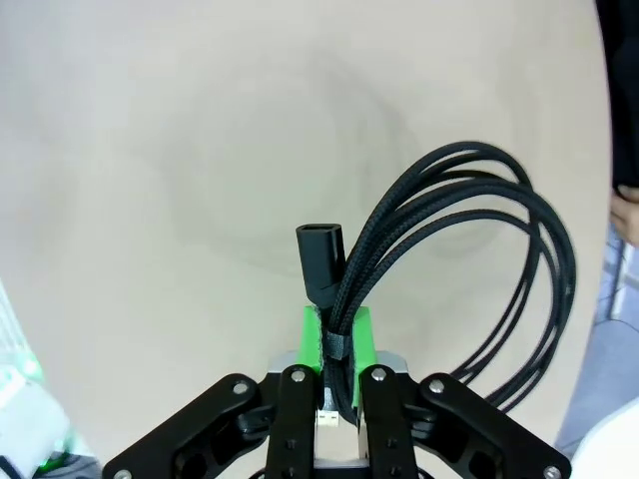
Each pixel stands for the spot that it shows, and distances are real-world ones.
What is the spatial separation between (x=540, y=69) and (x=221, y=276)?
0.977 ft

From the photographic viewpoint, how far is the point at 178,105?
0.221 m

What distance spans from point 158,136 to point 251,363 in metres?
0.193

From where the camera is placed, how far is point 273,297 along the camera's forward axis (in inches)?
10.61

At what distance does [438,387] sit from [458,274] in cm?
19.0

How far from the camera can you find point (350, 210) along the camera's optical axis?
252 mm

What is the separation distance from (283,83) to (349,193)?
8.8cm

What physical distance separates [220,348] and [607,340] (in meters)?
1.964

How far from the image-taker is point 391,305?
0.277 meters

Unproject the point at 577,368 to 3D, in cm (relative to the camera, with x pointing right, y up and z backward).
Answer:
(29.0, -13.7, -32.0)

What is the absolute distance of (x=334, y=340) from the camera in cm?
13.8

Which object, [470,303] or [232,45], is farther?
[470,303]

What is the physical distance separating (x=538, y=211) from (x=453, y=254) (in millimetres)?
135

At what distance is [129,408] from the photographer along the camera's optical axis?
0.301 m

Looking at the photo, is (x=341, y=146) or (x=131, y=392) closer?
(x=341, y=146)

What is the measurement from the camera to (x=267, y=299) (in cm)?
27.0

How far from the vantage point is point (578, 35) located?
0.213 meters

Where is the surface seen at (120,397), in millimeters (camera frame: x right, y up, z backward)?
(-197, -148, -296)

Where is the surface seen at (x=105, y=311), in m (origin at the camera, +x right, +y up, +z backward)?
(-0.183, -0.055, -0.267)

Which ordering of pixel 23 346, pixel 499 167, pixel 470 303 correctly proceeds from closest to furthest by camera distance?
pixel 499 167 < pixel 470 303 < pixel 23 346

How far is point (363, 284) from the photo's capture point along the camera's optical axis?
13.3cm

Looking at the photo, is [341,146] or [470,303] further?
[470,303]

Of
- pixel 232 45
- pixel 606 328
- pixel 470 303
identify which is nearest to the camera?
pixel 232 45
